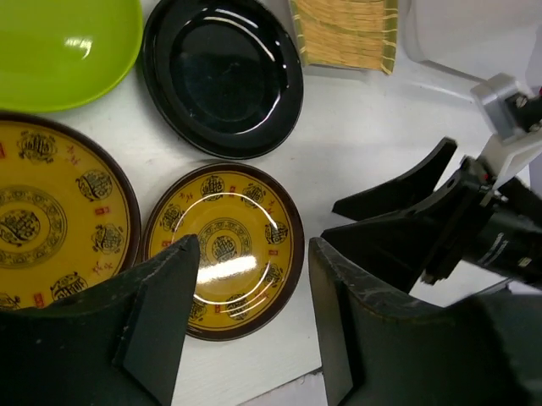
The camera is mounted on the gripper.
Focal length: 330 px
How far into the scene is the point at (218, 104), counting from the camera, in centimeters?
Along the camera's viewing axis, the point at (218, 104) is 29.1 cm out.
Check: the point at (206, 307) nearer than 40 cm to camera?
Yes.
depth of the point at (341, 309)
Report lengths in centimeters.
Measured from the camera, the point at (341, 309) is 8.3 cm away.
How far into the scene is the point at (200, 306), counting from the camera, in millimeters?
The distance between the lens and the point at (200, 306) is 281 mm.
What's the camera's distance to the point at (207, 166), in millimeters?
The depth of the point at (207, 166) is 272 mm.
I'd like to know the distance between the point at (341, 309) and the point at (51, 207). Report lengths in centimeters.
The real-world distance between the point at (341, 309) and the point at (51, 207) is approximately 22.0 cm.
